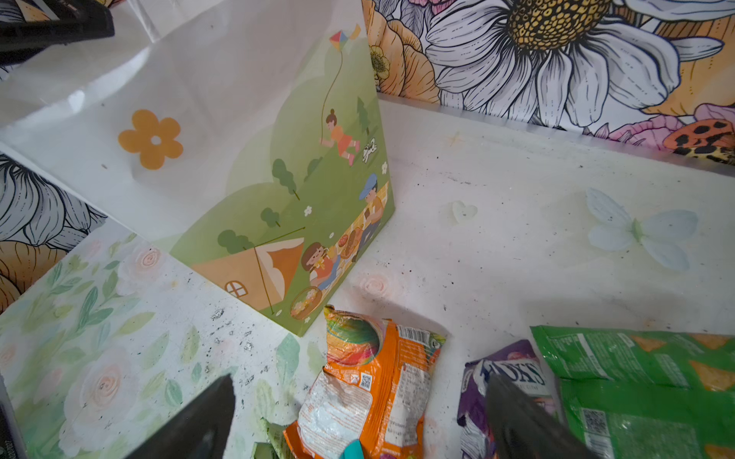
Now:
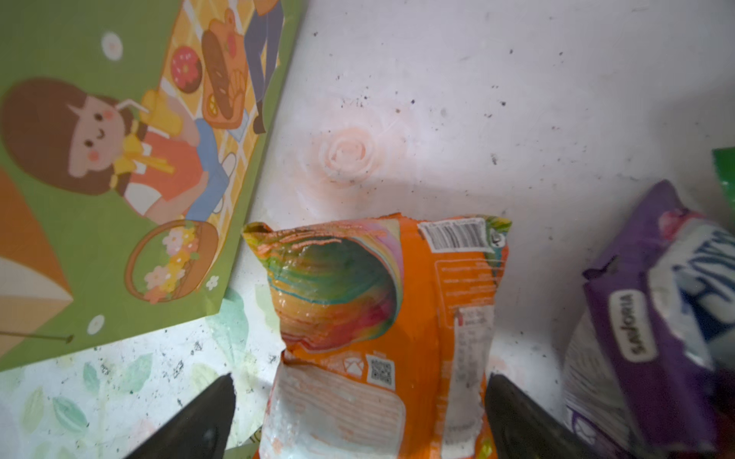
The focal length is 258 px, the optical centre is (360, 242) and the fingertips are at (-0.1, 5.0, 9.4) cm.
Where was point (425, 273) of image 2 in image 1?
[393, 343]
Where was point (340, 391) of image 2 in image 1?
[345, 388]
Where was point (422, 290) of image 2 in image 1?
[390, 349]
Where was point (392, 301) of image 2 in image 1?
[376, 349]
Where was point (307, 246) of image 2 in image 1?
[349, 318]
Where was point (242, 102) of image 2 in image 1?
[353, 250]
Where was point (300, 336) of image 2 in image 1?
[336, 357]
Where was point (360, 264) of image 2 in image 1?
[367, 331]
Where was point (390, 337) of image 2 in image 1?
[372, 364]
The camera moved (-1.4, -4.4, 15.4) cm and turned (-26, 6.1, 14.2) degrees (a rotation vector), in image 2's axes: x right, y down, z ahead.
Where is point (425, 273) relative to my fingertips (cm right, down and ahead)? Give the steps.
In image 1: (393, 343)
Lens distortion: small, but non-square pixels can throw off triangulation
Depth ≈ 10.1 cm
Right of the camera = (x − centre x) × depth ÷ focal length = (425 − 360) × 10.1 ÷ 258 = 2.5 cm
Down from the camera = (y − centre y) × depth ÷ focal length = (273 − 242) × 10.1 ÷ 258 = 1.2 cm
From the fingertips = (right, down, depth) − fingertips = (2.5, 1.2, 10.1) − (-0.1, 5.0, 9.4) = (2.6, -3.8, 0.7) cm
Between the fingers? no
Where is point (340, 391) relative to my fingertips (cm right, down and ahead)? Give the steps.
In image 1: (345, 388)
Lens distortion: small
Without the rotation = (345, 388) rotated by (26, -6.1, -14.2) degrees = (339, 262)
Shift in y = 262 − 391 = -129 px
Pixels from centre = 262 − 242 = 20 px
Depth = (focal length × move down − pixels from centre × move ahead) ÷ shift = (258 × (-4.4) − 20 × 15.4) ÷ (-129) = (-1135.2 − 308) ÷ (-129) = -1443.2 ÷ (-129) = 11.2 cm
Right of the camera ≈ -0.9 cm
Down from the camera ≈ 6.0 cm
From the fingertips = (right, down, depth) − fingertips = (-0.9, 6.0, 11.2) − (-0.1, 5.0, 9.4) = (-0.8, 1.0, 1.8) cm
Between the fingers? maybe
